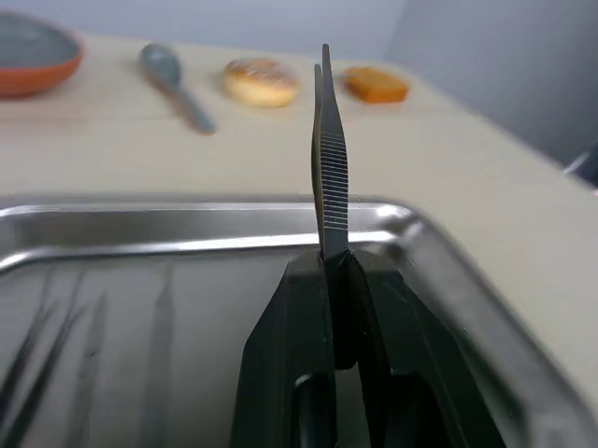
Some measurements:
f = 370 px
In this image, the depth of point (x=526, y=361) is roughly 8.1 in.
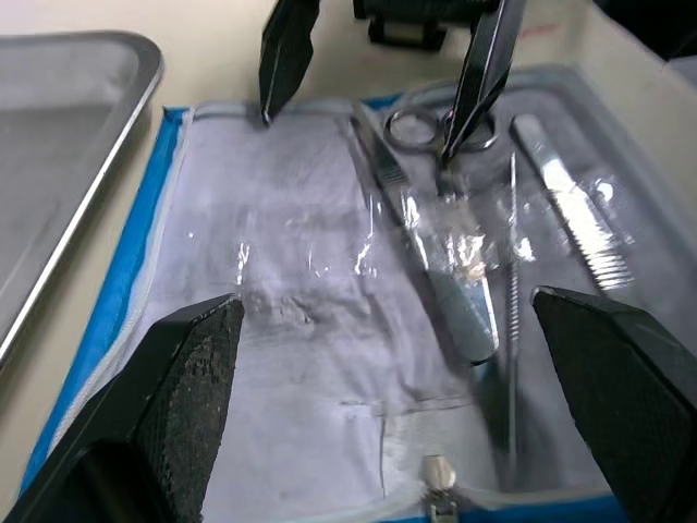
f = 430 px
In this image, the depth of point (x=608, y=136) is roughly 6.0 in.
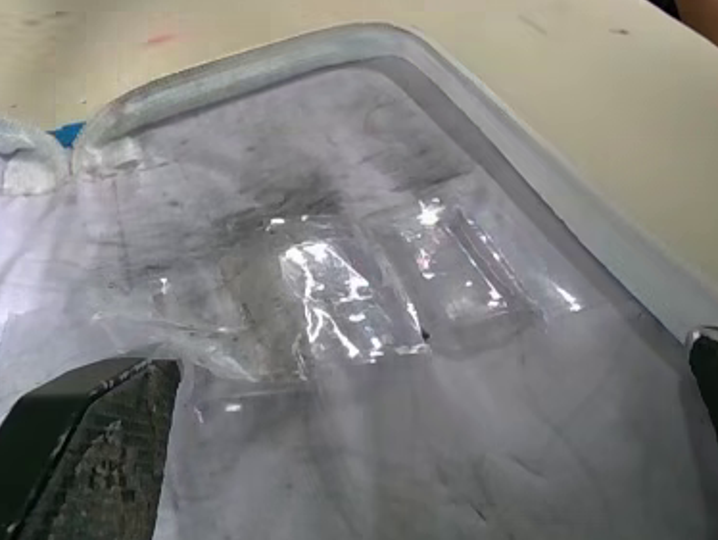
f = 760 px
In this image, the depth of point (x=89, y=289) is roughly 4.6 in.
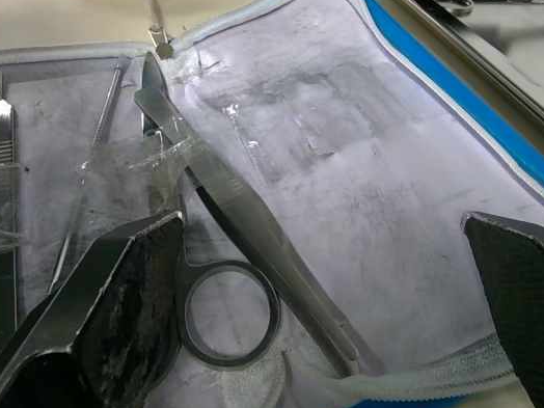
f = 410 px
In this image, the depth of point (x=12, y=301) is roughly 3.5 in.
